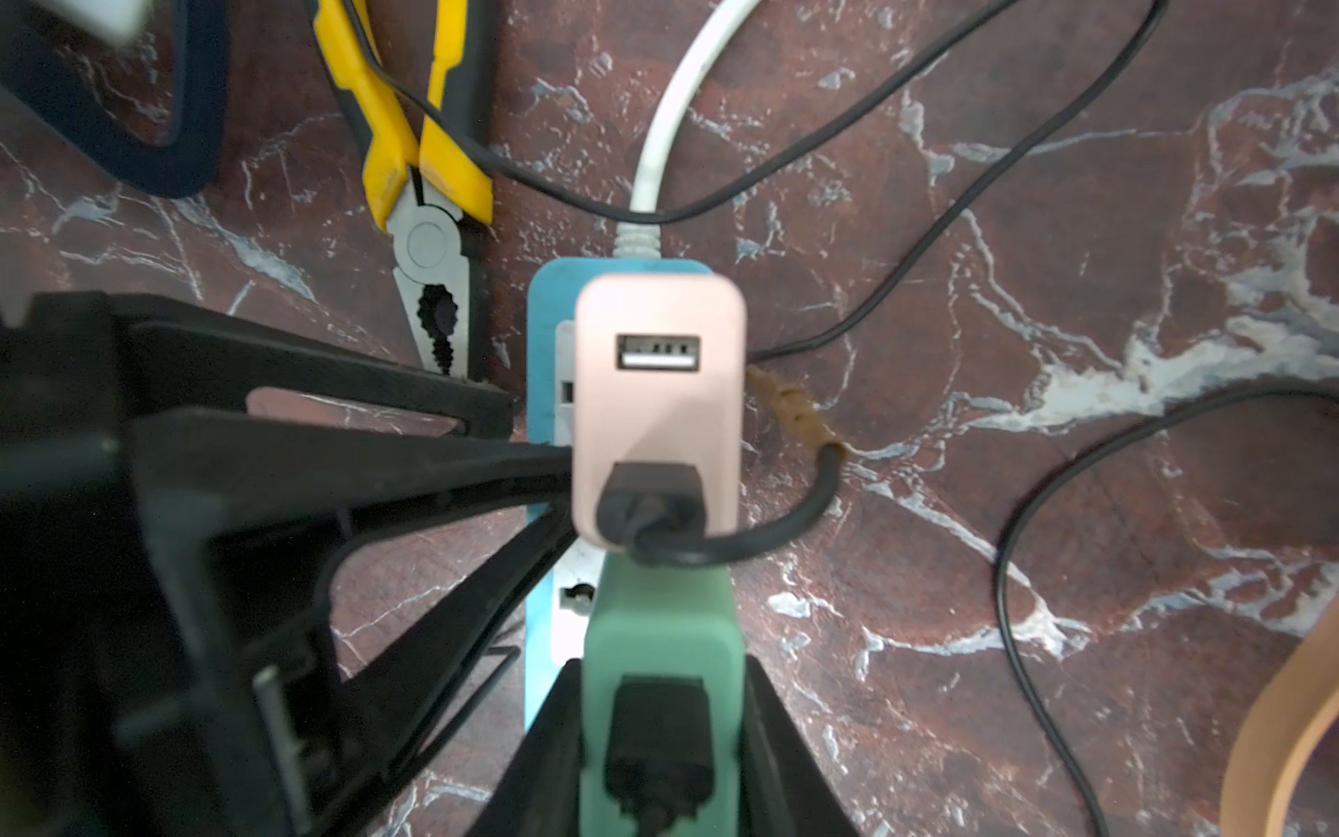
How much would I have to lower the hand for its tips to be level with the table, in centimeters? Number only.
5.6
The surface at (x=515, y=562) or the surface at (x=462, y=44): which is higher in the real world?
surface at (x=515, y=562)
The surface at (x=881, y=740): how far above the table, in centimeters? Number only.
0.0
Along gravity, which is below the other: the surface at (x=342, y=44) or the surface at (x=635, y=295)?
surface at (x=342, y=44)
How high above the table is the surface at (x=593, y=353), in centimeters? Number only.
7.3
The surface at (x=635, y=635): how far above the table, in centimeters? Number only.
7.7
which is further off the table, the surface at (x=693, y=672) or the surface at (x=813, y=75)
surface at (x=693, y=672)
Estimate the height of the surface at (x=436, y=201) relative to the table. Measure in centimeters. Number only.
1.5
